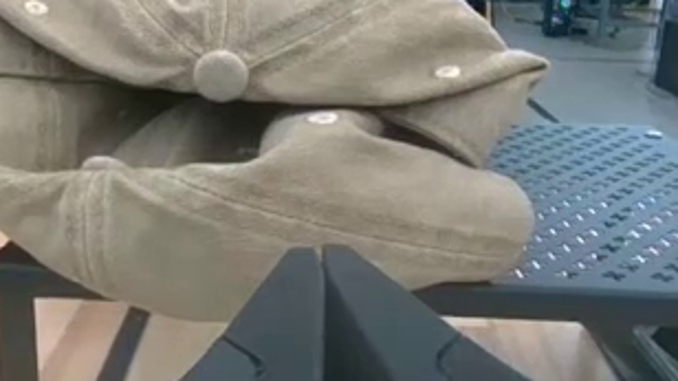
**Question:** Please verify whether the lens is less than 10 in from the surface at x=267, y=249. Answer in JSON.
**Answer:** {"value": true}

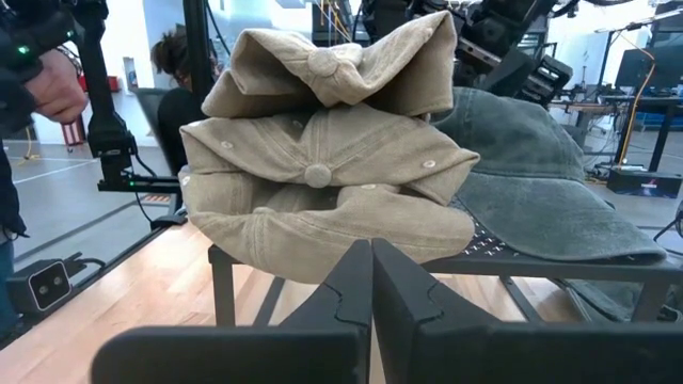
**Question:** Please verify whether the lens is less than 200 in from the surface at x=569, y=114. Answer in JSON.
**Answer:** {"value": true}

